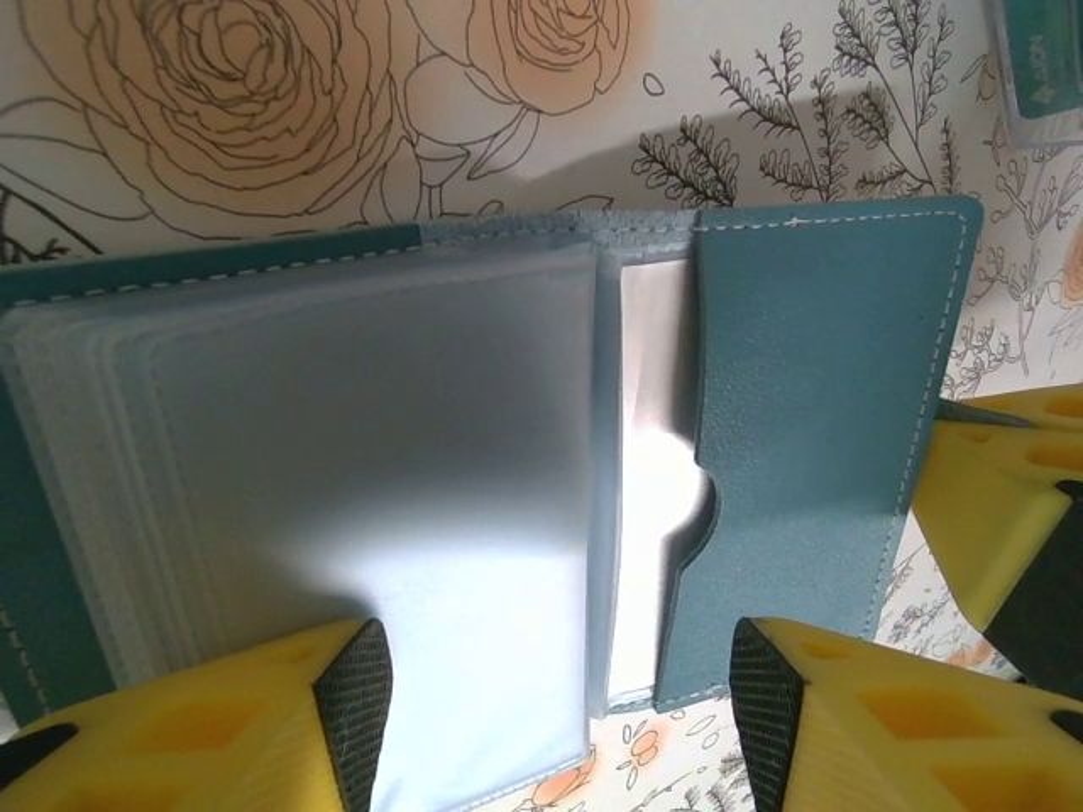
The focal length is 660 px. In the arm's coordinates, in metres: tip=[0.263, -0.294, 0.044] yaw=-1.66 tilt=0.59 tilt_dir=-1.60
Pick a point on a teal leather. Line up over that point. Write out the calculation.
Teal leather: pixel (830, 303)
Going straight down, the gripper lands at: (518, 604)
Error right in the image: about 0.058 m
Error up in the image: about 0.040 m
Image right, in the arm's axes = (cos(yaw), sin(yaw)) = (cos(-1.66), sin(-1.66)) = (-0.089, -0.996)
Image up, in the arm's axes = (-sin(yaw), cos(yaw)) = (0.996, -0.089)
Move = error right * image right + error up * image up = 0.058 * (-0.089, -0.996) + 0.040 * (0.996, -0.089) = (0.035, -0.061) m
Target = tip + move = (0.263, -0.294) + (0.035, -0.061) = (0.298, -0.355) m
Distance to move = sqrt(0.035^2 + (-0.061)^2) = 0.070 m
Already lined up (within 0.02 m)? 0.070 >= 0.02, so no
